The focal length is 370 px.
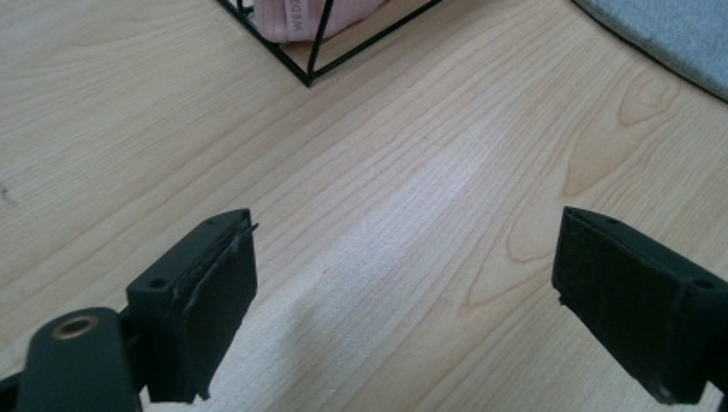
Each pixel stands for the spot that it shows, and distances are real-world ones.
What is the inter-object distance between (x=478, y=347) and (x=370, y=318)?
0.042 m

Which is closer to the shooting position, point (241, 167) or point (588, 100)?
point (241, 167)

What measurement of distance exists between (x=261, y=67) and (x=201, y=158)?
0.061 m

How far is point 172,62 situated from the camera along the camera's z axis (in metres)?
0.197

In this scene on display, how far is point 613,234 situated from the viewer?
0.081 meters

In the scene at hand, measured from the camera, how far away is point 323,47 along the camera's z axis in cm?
20.3

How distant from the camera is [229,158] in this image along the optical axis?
0.173 meters

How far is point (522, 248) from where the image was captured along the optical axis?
15.8 cm

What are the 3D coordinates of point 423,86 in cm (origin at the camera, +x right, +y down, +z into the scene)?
(3.1, -6.3, 19.5)

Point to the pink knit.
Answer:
[287, 16]

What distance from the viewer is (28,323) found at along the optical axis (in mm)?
141

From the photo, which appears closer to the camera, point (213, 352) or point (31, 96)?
point (213, 352)

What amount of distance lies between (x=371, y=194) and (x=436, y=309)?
0.185 feet

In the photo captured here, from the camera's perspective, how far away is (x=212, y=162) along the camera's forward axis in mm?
172

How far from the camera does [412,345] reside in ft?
0.463

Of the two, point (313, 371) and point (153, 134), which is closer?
point (313, 371)

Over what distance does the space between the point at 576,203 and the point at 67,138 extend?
0.239 meters

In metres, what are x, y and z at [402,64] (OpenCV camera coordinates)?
(0.020, -0.077, 0.201)
